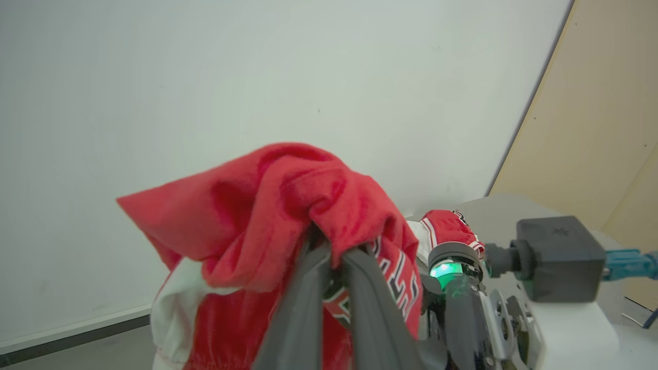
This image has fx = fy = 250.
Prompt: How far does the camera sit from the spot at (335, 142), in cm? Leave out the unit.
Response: 75.3

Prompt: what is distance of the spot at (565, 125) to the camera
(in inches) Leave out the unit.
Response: 44.5

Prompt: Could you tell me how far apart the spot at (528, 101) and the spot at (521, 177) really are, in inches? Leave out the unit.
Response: 17.5

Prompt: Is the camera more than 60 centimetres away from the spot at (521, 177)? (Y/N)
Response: Y

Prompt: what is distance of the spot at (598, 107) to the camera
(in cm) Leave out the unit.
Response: 102.9

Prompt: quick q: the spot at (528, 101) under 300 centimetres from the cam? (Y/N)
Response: Y

